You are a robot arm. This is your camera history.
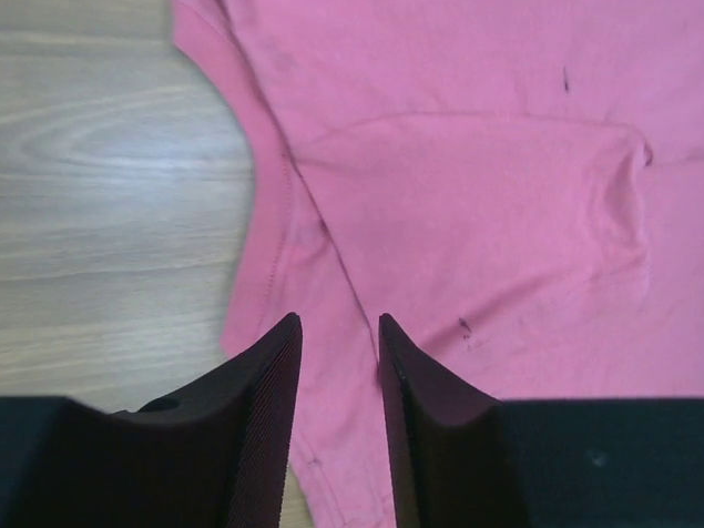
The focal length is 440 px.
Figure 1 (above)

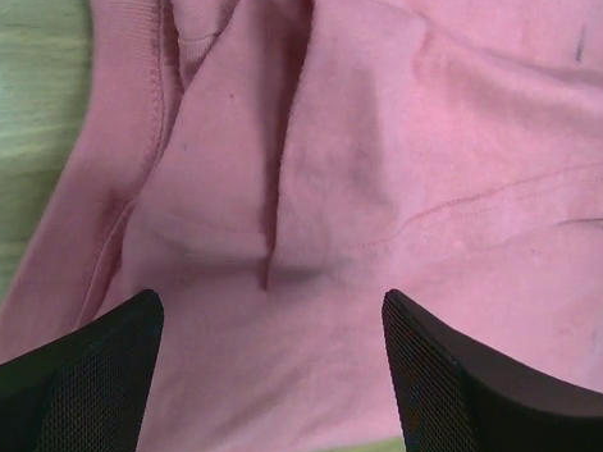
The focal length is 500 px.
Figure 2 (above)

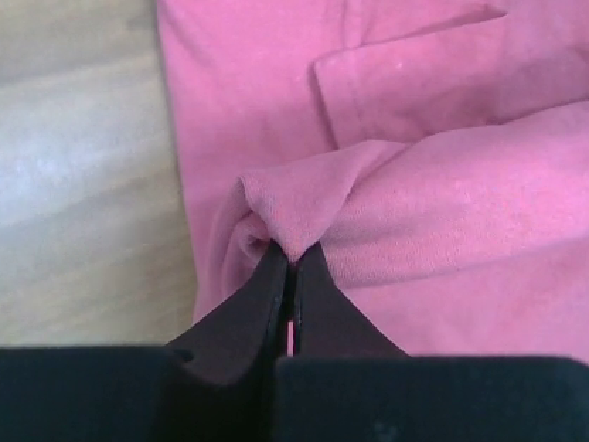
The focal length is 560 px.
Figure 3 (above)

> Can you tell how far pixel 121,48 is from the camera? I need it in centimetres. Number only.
24.5
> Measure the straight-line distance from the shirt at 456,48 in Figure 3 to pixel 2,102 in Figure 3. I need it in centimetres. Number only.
21.4
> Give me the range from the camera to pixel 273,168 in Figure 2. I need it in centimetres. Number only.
16.2
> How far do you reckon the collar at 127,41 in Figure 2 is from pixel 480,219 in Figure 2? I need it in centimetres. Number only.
14.3
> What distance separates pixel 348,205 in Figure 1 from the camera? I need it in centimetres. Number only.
24.5
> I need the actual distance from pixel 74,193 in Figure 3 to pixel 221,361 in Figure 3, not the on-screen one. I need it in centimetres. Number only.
19.7
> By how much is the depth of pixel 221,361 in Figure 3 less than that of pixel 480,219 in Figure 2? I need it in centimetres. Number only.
12.7
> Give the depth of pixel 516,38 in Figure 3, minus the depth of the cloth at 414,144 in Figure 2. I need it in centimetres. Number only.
10.6
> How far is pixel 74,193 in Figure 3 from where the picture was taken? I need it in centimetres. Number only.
24.7
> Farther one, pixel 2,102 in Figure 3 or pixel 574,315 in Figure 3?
pixel 574,315 in Figure 3
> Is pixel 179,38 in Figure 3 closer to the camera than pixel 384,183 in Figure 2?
Nope
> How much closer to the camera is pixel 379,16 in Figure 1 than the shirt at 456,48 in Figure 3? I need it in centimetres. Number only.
4.7
